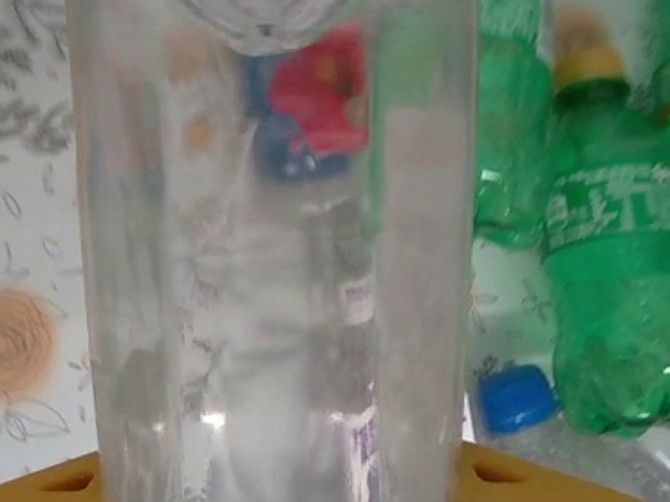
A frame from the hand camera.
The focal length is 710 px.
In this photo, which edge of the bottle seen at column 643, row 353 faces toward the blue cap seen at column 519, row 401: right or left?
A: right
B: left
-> B
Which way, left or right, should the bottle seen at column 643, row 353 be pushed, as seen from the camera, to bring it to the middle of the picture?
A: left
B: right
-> A
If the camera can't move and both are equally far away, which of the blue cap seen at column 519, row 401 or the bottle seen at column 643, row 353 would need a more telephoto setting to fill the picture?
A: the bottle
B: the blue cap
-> B
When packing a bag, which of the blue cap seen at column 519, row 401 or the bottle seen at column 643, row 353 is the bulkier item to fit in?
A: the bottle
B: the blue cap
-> A
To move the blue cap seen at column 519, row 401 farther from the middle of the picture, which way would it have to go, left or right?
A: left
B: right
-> B
